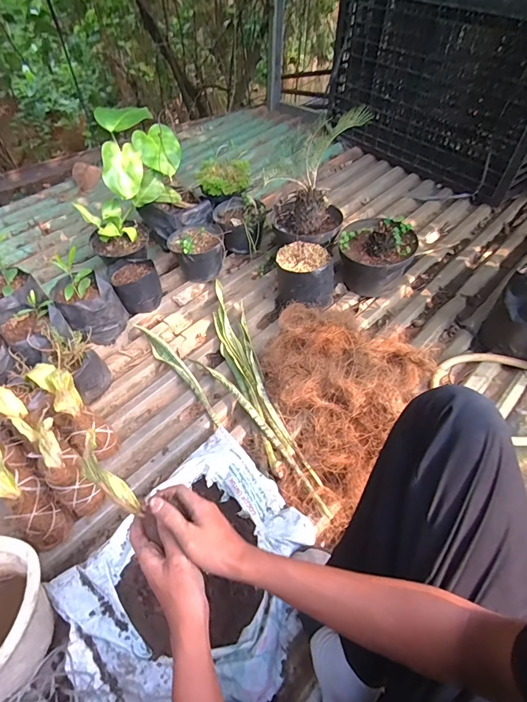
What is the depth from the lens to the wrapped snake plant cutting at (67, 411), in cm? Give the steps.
Edge pixels: (37, 364), (108, 458)
Actual size parallel to the image plane: about 25.3 cm
Size in pixels = sqrt((108 - 37)^2 + (458 - 364)^2) = 118 px
Focal length: about 380 px
Depth = focal length * actual size / size in pixels = 380 * 25.3 / 118 = 81.5 cm
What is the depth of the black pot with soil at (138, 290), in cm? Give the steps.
Edge pixels: (134, 260), (134, 315)
Actual size parallel to the image plane: about 16.3 cm
Size in pixels = 315 - 260 = 55 px
Depth = focal length * actual size / size in pixels = 380 * 16.3 / 55 = 112.6 cm
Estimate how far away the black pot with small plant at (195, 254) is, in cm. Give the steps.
Edge pixels: (168, 248), (224, 248)
Actual size parallel to the image plane: about 17.7 cm
Size in pixels = 224 - 168 = 56 px
Depth = focal length * actual size / size in pixels = 380 * 17.7 / 56 = 120.1 cm
